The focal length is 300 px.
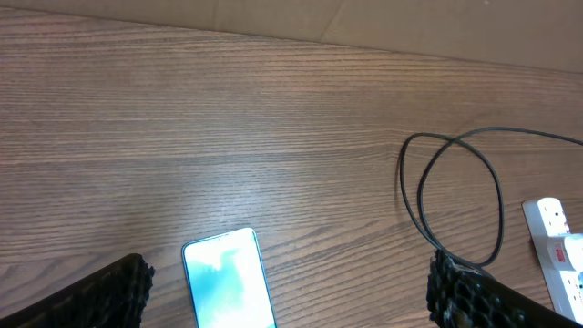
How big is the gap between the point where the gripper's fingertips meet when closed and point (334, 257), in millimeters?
272

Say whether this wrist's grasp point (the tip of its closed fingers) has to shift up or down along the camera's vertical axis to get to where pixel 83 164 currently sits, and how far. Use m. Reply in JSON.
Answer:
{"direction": "up", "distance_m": 0.034}

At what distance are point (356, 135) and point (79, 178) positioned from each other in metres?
0.322

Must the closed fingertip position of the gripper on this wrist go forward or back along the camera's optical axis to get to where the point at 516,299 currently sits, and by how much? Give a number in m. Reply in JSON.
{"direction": "back", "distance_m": 0.031}

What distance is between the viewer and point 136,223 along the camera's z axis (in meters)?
0.292

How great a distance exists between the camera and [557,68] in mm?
604

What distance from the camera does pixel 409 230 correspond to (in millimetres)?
395

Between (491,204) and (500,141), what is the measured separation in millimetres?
119

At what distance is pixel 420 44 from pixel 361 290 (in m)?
0.375

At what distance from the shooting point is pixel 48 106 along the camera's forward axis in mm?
292

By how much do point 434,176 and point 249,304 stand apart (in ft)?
1.018

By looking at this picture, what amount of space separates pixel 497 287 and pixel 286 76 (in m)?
0.357

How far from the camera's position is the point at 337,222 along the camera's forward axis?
1.191 ft

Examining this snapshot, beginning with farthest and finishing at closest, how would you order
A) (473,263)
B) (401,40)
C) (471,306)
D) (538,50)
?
(538,50)
(401,40)
(473,263)
(471,306)

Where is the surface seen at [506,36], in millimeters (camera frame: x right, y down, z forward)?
(344, -205, 469)

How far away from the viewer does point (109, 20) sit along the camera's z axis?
0.333 meters

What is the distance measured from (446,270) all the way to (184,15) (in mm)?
373

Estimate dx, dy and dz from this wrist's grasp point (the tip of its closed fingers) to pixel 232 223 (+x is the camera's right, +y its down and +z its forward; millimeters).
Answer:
(-64, 31, 227)

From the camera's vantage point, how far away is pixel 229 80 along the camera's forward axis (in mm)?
363

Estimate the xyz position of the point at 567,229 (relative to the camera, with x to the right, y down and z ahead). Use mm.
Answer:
(433, 102, 461)

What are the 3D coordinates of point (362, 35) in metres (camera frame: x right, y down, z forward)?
(0.100, -0.185, 0.424)

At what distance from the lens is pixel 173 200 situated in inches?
12.15

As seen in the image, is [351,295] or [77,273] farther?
[351,295]

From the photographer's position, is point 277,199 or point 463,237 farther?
point 463,237

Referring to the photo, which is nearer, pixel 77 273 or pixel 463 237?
pixel 77 273

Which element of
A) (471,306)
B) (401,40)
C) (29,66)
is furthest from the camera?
(401,40)

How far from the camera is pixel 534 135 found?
1.755ft
